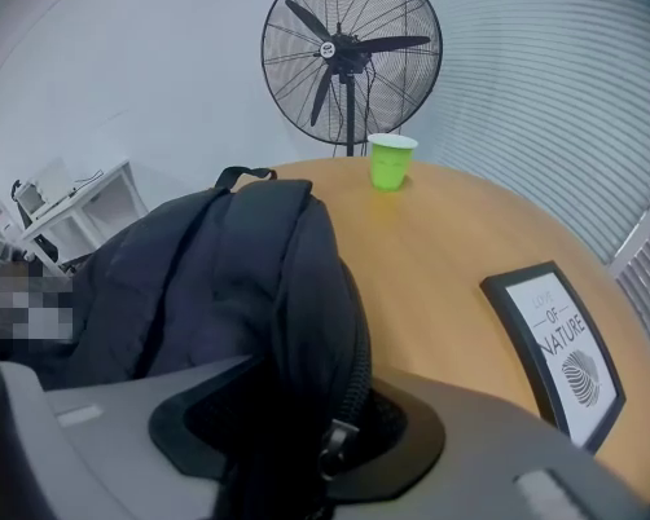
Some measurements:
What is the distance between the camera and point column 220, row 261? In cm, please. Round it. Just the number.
13

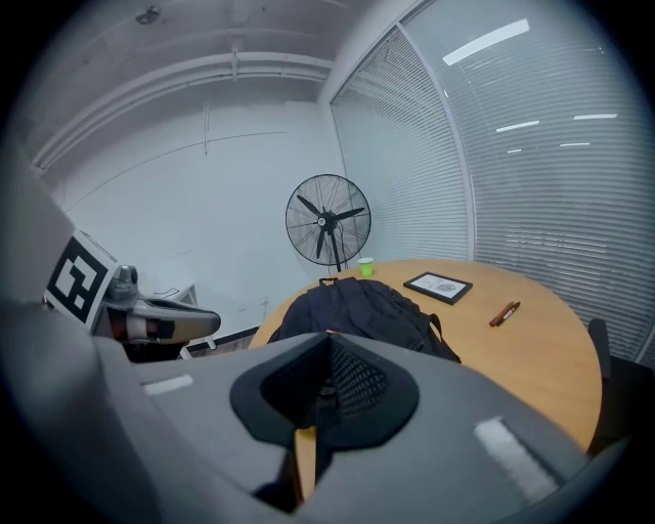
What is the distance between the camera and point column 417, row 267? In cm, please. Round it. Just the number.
69

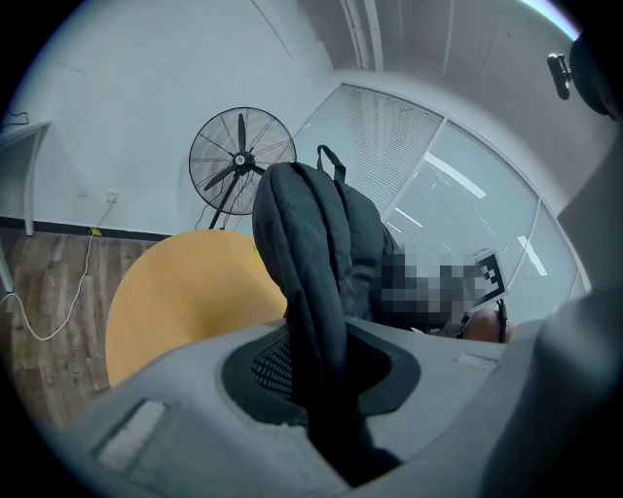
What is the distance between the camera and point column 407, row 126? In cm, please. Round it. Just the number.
85

